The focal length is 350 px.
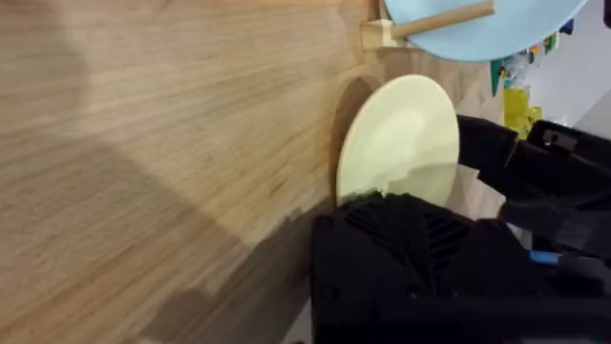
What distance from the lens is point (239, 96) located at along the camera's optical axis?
0.428 ft

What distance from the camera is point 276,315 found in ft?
0.499

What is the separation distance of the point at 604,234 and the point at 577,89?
239.0 cm

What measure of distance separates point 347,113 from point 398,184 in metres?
0.054

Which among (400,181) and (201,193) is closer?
(201,193)

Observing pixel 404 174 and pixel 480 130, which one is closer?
pixel 404 174

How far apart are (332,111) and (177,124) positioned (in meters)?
0.097

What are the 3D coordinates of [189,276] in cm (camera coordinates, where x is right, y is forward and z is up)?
(-3.7, 11.4, -3.3)

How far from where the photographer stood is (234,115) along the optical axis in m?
0.129

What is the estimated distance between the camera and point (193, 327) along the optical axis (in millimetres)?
116

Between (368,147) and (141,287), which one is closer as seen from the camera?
(141,287)

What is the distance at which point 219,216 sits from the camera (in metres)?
0.124

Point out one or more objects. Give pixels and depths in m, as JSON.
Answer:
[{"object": "dish rack", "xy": [430, 22], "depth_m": 0.198}]

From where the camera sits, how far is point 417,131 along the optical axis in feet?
0.677

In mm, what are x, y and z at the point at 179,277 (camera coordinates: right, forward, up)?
(-39, 111, -33)

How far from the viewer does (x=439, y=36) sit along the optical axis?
0.207 meters

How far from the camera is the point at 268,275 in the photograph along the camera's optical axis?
0.483 feet

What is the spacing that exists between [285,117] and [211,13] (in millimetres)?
51
